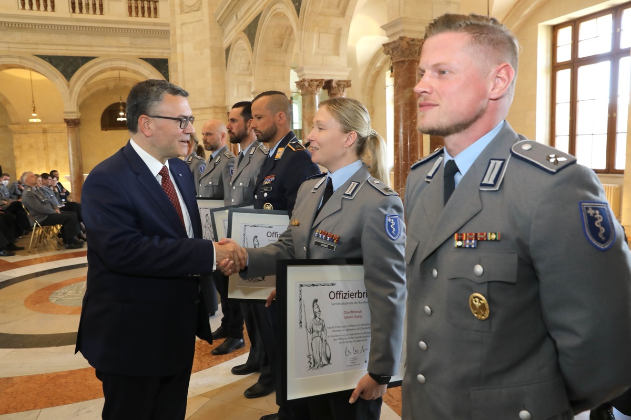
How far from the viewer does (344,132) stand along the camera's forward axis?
200 centimetres

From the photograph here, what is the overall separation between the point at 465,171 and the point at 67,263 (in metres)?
7.84

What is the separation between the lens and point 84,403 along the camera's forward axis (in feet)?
9.75

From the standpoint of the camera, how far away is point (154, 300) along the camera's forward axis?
1.80m

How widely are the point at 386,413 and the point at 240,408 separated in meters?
0.90

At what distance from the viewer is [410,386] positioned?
4.14 feet

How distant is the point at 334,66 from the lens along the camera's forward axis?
8773 millimetres

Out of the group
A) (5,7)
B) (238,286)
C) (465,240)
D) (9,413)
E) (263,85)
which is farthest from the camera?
(5,7)

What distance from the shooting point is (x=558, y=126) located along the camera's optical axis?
1026cm

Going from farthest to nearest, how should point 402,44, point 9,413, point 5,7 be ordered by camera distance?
1. point 5,7
2. point 402,44
3. point 9,413

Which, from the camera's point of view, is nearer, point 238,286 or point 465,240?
point 465,240

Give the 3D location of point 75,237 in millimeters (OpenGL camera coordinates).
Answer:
(-4910, -555, -9172)

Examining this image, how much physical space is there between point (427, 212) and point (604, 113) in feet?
32.7

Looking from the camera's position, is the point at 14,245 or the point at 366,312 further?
the point at 14,245

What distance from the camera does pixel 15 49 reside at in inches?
554

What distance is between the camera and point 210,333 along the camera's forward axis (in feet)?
6.89

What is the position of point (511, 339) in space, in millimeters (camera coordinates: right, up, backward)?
(462, -306, -1055)

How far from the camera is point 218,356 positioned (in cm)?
370

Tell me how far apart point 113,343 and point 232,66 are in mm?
12934

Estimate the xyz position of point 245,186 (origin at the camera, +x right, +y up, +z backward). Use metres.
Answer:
(-0.59, 0.20, -3.80)

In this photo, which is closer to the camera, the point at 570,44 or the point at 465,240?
the point at 465,240

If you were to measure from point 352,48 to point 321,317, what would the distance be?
544 inches

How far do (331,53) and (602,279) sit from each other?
8.36 meters
